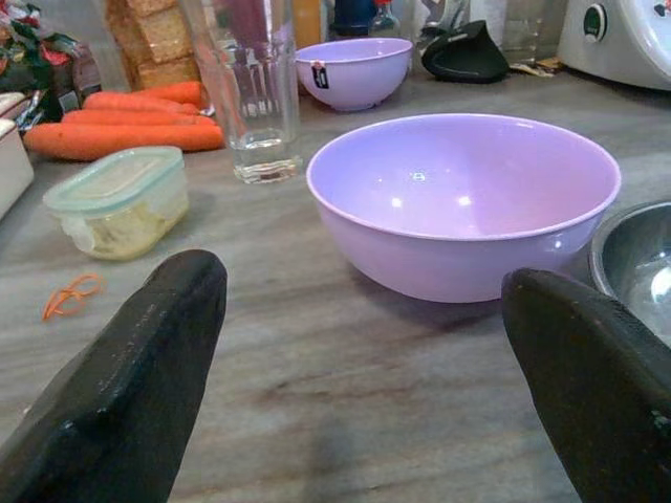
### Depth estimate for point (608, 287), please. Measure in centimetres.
About 16.8cm

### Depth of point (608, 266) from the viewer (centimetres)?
About 19.1cm

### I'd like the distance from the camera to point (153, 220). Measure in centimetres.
About 27.3cm

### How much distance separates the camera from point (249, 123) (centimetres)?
About 33.4cm

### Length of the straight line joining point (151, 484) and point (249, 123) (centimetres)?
About 30.3cm

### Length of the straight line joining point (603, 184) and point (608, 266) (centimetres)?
About 3.8cm

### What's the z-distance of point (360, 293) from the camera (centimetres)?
About 22.7cm

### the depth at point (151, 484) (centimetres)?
About 6.7cm

